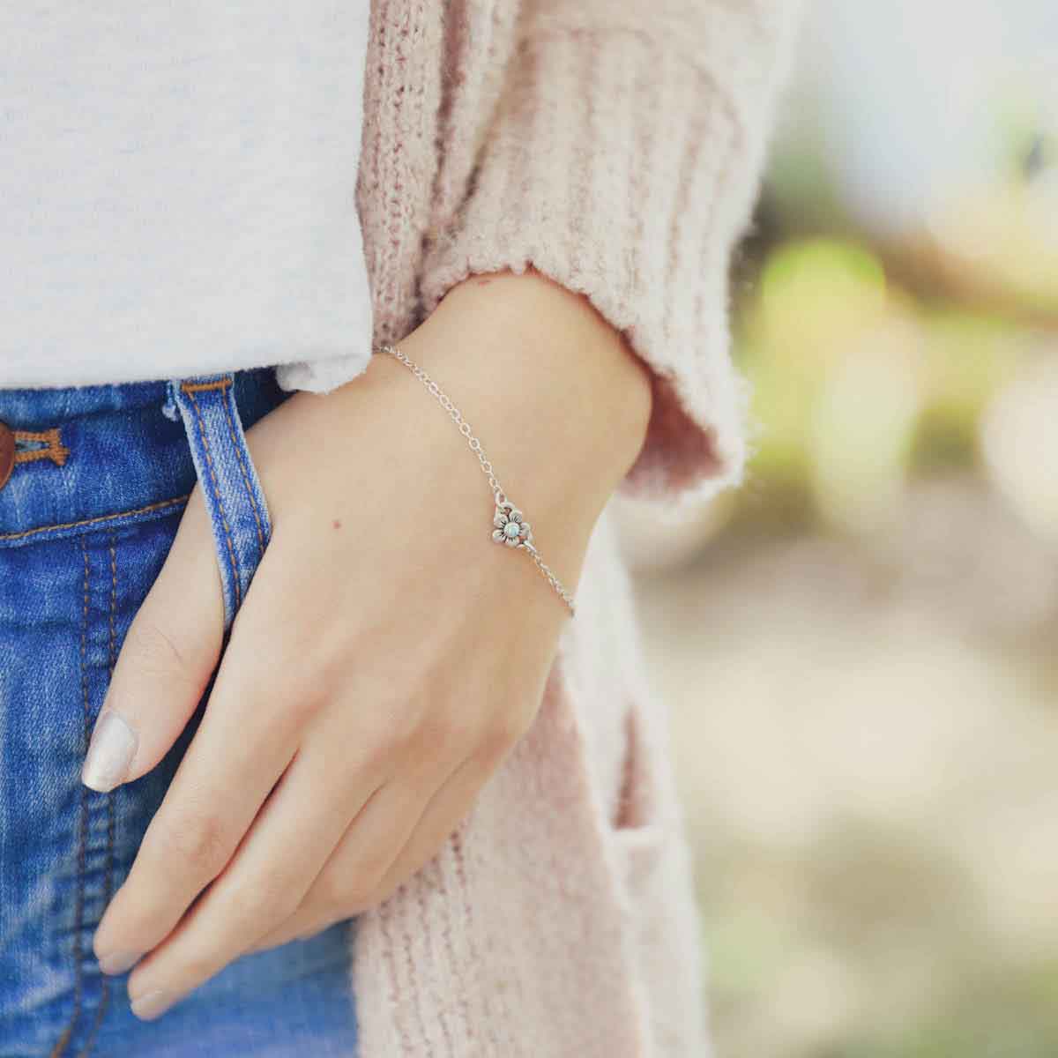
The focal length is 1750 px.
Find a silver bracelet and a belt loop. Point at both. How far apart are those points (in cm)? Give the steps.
Silver bracelet: pixel (506, 510), depth ≈ 37.6 cm
Belt loop: pixel (224, 480), depth ≈ 36.3 cm
Gap across the image ≈ 5.9 cm
Depth gap = 37.6 - 36.3 = 1.3 cm
Total distance = sqrt(gap across the image^2 + depth gap^2) = sqrt(5.9^2 + 1.3^2) = 6.0 cm
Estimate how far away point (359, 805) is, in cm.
37.2
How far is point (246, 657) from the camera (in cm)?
35.7
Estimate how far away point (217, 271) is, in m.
0.354
